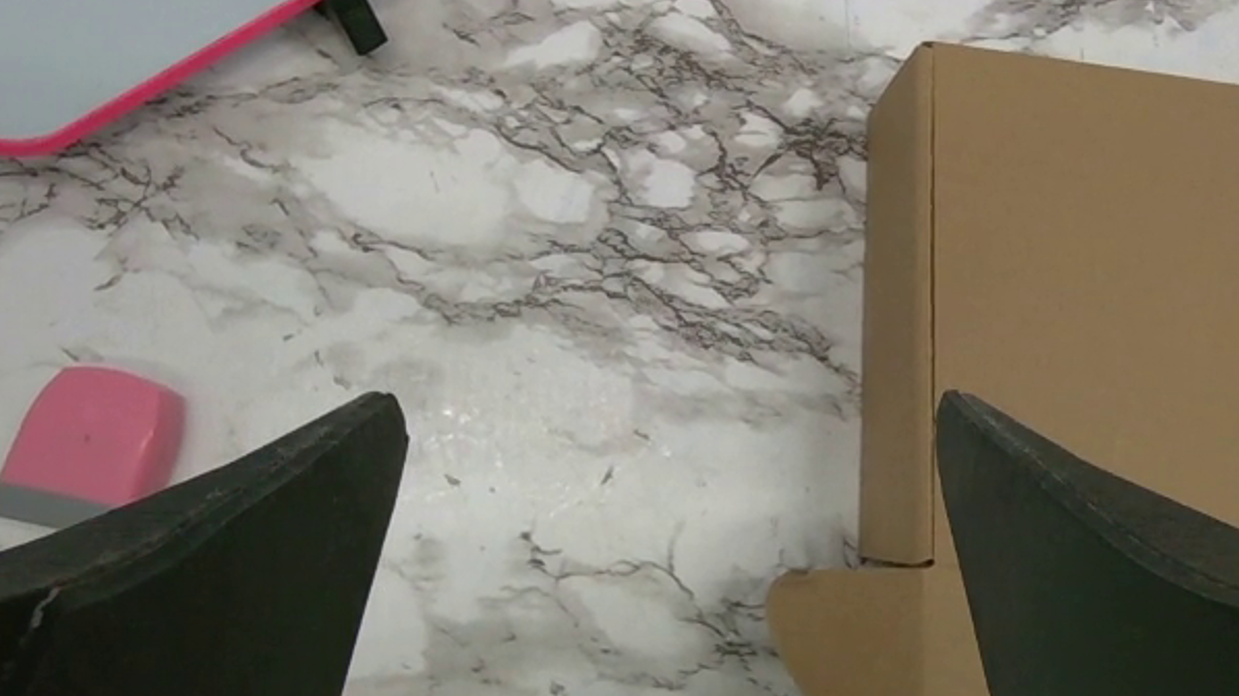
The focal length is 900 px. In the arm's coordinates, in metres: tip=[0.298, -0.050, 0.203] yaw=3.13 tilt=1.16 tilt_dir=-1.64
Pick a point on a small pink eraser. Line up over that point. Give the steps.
Small pink eraser: pixel (81, 444)
Spot straight below the gripper: (617, 493)
Offset right in the image ≈ -0.175 m
Offset up in the image ≈ 0.014 m
Image right, in the arm's axes = (cos(yaw), sin(yaw)) = (cos(3.13), sin(3.13)) = (-1.000, 0.012)
Image up, in the arm's axes = (-sin(yaw), cos(yaw)) = (-0.012, -1.000)
Move = offset right · image right + offset up · image up = -0.175 · (-1.000, 0.012) + 0.014 · (-0.012, -1.000) = (0.175, -0.016) m
Goal = tip + move = (0.298, -0.050) + (0.175, -0.016) = (0.473, -0.066) m
Length of the move = √(0.175² + (-0.016)²) = 0.176 m
Lined up before the move (within 0.02 m)? 0.176 ≥ 0.02, so no
